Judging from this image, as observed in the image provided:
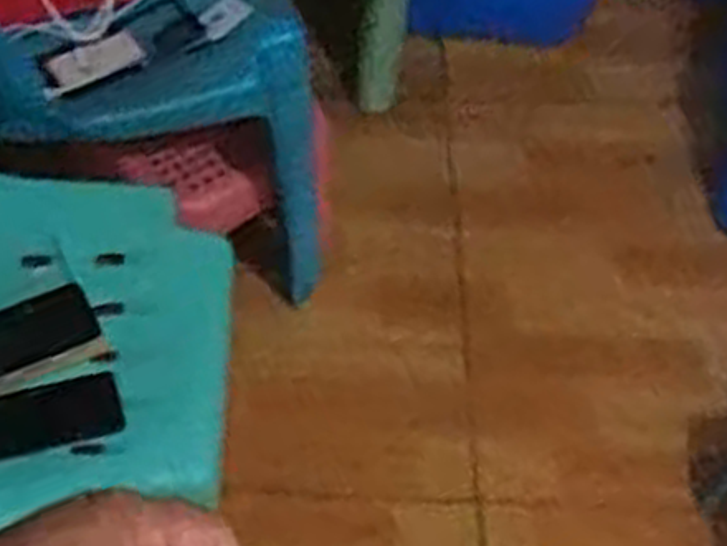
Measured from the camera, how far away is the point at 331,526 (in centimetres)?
145.8

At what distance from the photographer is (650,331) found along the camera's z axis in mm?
1632

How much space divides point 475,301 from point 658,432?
0.829 feet

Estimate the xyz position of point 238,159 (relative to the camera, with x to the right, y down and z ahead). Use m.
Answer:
(-0.139, -0.126, 1.449)

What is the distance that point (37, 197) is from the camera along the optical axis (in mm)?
1220

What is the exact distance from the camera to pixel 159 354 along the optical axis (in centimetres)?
118.7

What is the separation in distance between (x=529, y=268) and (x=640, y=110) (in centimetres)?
29.7

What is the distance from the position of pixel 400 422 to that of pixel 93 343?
20.05 inches

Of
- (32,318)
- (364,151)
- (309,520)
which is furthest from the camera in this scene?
(364,151)

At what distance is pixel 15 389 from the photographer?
1149 millimetres

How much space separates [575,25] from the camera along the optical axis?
1.891 meters

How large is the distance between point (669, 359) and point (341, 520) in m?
0.441

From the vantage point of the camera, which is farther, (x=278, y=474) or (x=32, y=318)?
(x=278, y=474)

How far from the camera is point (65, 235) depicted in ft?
4.006

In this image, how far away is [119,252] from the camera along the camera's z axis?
1.219 m

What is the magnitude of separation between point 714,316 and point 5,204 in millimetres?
868

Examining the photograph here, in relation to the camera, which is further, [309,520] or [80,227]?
[309,520]

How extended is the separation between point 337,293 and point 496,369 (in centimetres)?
20.7

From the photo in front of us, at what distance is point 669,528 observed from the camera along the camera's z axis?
149.6cm

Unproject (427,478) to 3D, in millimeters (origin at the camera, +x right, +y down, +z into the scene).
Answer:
(69, 239, 1548)

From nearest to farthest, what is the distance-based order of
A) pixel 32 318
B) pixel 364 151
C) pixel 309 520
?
pixel 32 318 < pixel 309 520 < pixel 364 151

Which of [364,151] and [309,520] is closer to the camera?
[309,520]

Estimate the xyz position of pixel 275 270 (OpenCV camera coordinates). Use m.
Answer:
(-0.110, -0.003, 1.606)
